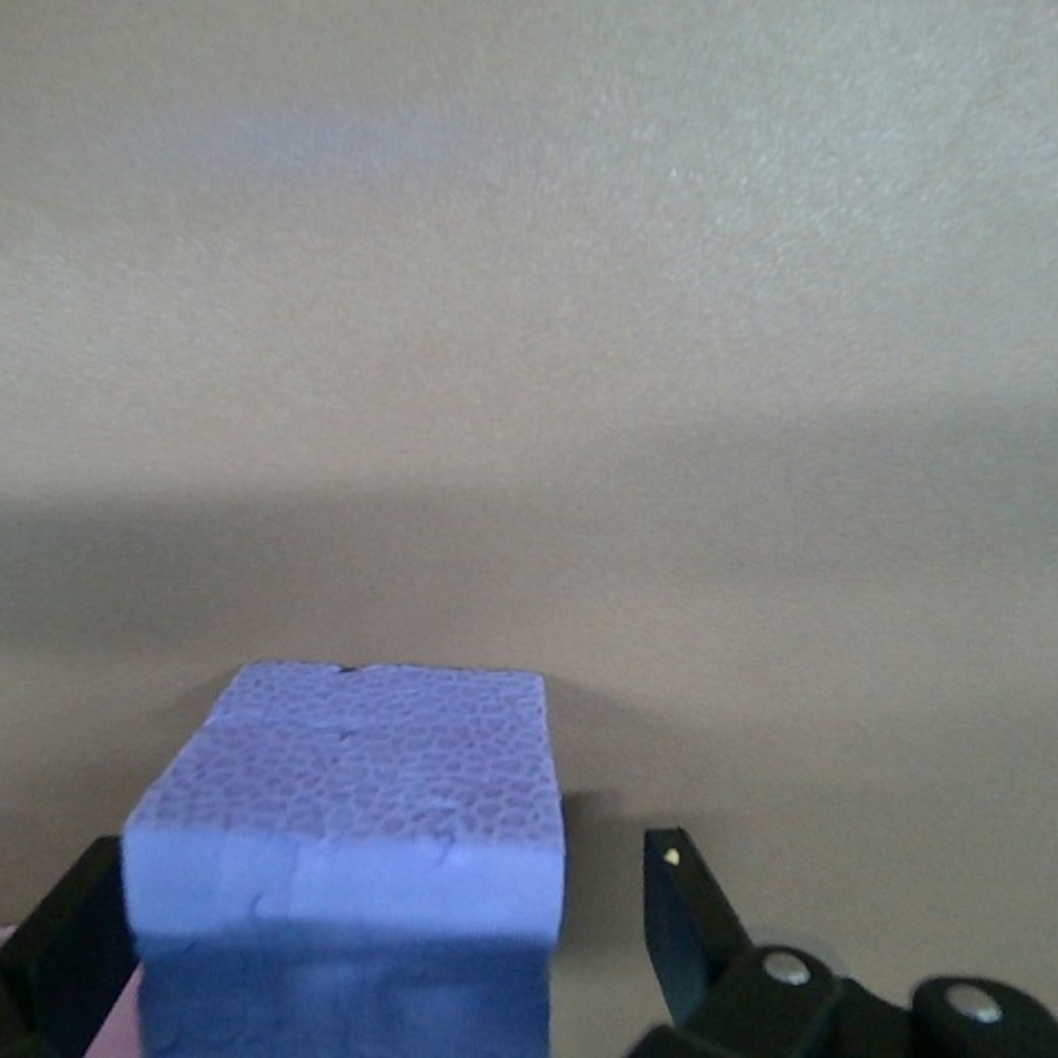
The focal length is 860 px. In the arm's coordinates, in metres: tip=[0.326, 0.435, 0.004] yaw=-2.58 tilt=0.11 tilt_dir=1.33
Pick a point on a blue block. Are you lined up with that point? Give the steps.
Blue block: at (349, 838)
Spot straight below the gripper: (396, 843)
Error right in the picture ~ 0.002 m
Error up in the picture ~ 0.031 m
Picture right, in the arm's axes = (cos(yaw), sin(yaw)) = (cos(-2.58), sin(-2.58)) = (-0.846, -0.533)
Picture up, in the arm's axes = (-sin(yaw), cos(yaw)) = (0.533, -0.846)
Move = error right * picture right + error up * picture up = 0.002 * (-0.846, -0.533) + 0.031 * (0.533, -0.846) = (0.015, -0.027) m
Target = tip + move = (0.326, 0.435) + (0.015, -0.027) = (0.341, 0.408) m
Distance to move = sqrt(0.015**2 + (-0.027)**2) = 0.031 m
Lined up (within 0.02 m)? 0.031 >= 0.02, so no
